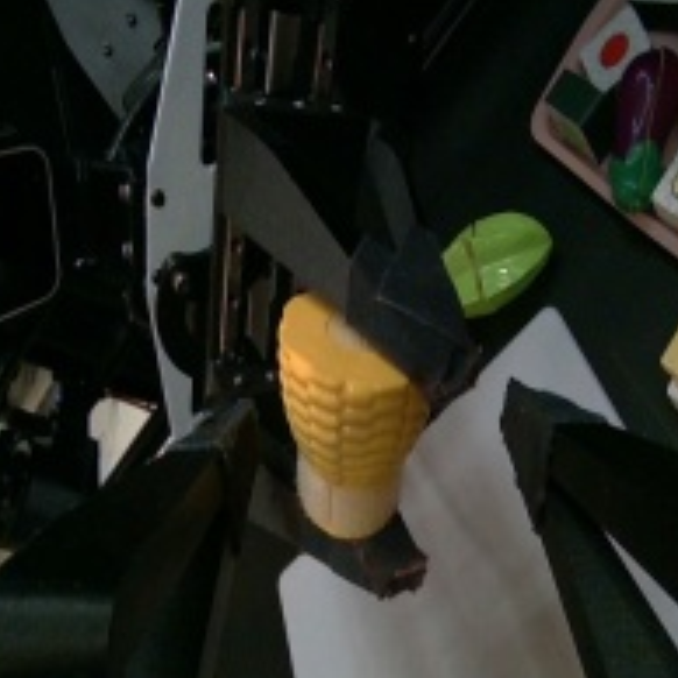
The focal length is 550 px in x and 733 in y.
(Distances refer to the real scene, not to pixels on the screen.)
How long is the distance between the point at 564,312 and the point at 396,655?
209 mm

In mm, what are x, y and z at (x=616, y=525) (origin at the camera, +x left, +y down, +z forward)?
(-48, 24, 93)

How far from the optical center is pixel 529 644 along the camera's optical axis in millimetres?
311

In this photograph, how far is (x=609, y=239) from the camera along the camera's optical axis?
1.171 feet

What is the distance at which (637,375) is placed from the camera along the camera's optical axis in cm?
31.7

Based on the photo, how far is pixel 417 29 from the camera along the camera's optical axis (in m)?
0.54

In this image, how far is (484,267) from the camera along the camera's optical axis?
383 mm

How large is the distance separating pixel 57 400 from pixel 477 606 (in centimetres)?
69.8

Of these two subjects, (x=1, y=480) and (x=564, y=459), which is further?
(x=1, y=480)

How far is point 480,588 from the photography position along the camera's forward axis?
13.54 inches

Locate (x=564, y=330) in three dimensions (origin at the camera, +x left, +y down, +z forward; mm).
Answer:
(-150, -4, 360)

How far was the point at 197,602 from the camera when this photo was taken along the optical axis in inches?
4.43

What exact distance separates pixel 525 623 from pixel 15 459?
0.68m

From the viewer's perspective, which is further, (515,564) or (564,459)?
(515,564)

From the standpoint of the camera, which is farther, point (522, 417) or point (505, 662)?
point (505, 662)

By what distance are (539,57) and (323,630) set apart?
0.39m

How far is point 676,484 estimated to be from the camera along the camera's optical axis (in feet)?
0.29

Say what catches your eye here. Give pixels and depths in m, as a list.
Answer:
- black tabletop (620,326): 0.333 m
